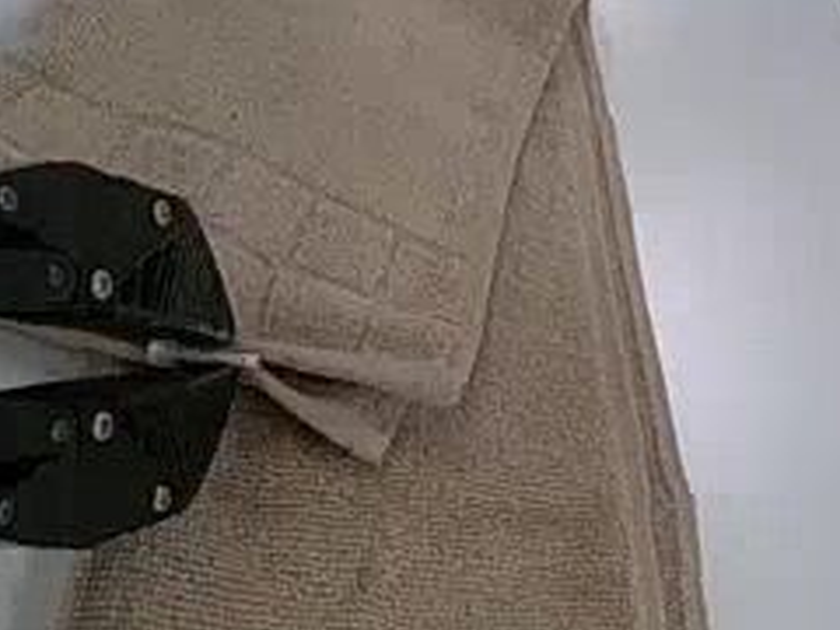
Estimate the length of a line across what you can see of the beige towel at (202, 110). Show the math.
Real span: about 16.5 cm
Opposite edges: (8, 52), (501, 201)
Span in the image = sqrt((501 - 8)^2 + (201 - 52)^2) = 515 px
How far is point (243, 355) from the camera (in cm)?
20.1
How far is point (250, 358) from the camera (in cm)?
20.2
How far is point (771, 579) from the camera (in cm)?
25.2
